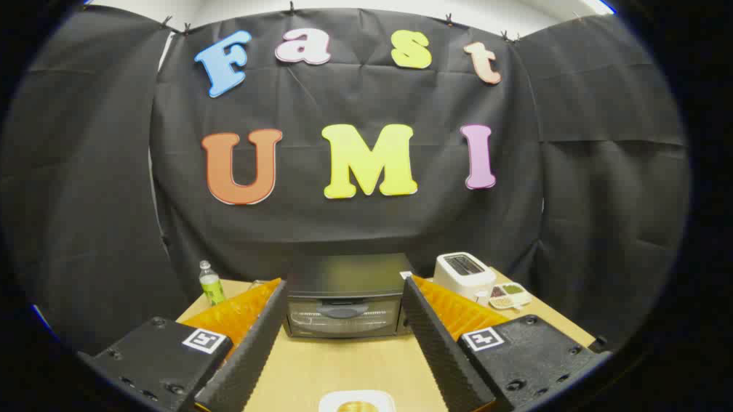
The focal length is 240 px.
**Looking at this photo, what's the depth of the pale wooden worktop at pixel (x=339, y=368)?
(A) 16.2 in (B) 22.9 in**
A

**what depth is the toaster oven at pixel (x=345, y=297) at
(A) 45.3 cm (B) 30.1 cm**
A

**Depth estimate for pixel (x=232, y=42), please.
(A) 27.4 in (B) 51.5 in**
A

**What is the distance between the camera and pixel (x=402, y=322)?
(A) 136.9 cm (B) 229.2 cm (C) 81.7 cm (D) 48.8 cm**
D

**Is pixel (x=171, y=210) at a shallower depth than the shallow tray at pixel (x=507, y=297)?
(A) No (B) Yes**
A

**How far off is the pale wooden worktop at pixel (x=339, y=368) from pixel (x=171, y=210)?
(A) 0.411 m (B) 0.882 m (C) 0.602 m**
B

